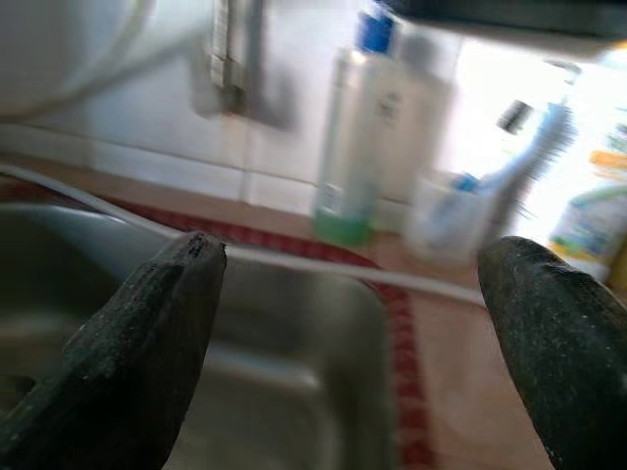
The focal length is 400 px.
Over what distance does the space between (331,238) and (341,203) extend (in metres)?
0.038

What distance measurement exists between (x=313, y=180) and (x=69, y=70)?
29.1 centimetres

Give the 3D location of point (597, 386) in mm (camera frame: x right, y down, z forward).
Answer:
(45, 25, 61)

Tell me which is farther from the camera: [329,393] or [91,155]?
[91,155]

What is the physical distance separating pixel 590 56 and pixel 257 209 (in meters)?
0.345

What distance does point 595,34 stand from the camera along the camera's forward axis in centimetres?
30.5

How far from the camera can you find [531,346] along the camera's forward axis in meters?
0.076

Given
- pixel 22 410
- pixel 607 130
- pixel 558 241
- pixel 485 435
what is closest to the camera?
pixel 22 410

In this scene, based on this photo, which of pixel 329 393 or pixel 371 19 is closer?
pixel 371 19

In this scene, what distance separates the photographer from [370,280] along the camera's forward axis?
0.341 meters

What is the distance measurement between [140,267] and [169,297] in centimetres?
1.3

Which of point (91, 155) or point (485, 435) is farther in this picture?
point (91, 155)

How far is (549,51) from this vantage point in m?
0.355

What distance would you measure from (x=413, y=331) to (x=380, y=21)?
0.831 feet

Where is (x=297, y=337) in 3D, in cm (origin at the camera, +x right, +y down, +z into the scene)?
(-1.3, 10.8, 39.4)

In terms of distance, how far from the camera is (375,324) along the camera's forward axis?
0.315 meters

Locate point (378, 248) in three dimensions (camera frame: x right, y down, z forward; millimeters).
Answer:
(69, 18, 398)

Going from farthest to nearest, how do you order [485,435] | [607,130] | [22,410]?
1. [607,130]
2. [485,435]
3. [22,410]

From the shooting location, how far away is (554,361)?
7.0cm

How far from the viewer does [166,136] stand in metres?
0.438

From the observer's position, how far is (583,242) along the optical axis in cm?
33.8

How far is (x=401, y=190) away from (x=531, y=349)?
36.2cm

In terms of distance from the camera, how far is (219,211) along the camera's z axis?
418mm
